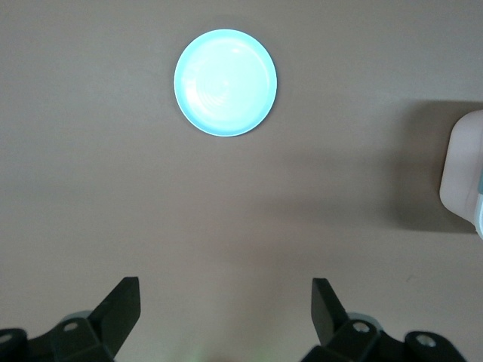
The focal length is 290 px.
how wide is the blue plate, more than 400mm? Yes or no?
No.

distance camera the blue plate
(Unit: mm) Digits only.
536

